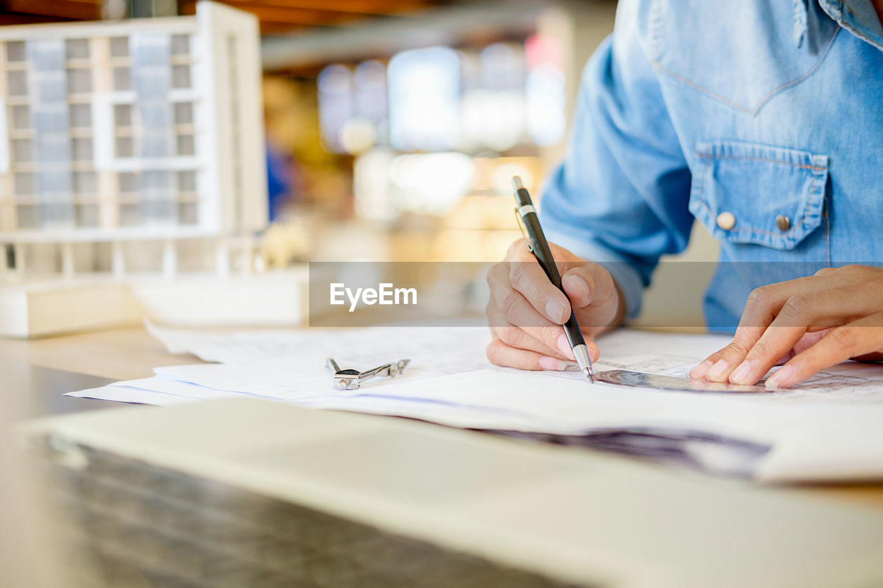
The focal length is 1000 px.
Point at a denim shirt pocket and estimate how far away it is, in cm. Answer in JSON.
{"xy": [759, 192], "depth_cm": 77.0}
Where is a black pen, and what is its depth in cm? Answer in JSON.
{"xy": [551, 271], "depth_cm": 67.6}
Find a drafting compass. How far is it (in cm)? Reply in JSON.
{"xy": [362, 376], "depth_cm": 60.8}
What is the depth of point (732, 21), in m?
0.77
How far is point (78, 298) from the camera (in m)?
0.89
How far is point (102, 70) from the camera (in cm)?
103.0
